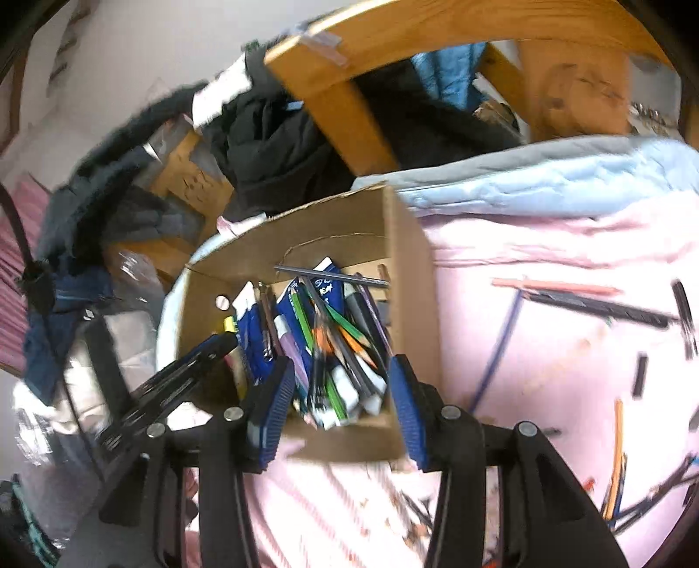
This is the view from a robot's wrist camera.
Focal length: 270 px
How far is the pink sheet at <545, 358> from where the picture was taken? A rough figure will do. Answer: 0.18 m
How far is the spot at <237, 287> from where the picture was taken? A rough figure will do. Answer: 0.37 m
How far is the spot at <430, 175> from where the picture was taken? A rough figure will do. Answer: 0.20 m
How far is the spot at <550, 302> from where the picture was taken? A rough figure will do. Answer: 0.19 m
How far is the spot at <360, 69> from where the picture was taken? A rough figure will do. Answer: 0.15 m
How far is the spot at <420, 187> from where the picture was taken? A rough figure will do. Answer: 0.21 m
